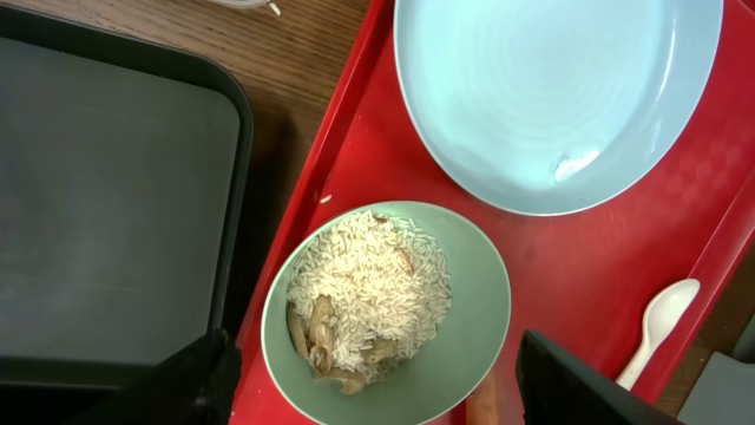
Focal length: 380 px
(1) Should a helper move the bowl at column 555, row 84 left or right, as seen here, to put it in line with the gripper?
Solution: Left
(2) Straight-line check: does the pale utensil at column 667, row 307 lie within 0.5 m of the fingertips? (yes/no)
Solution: Yes
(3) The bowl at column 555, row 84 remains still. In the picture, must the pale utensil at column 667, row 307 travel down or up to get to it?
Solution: Up
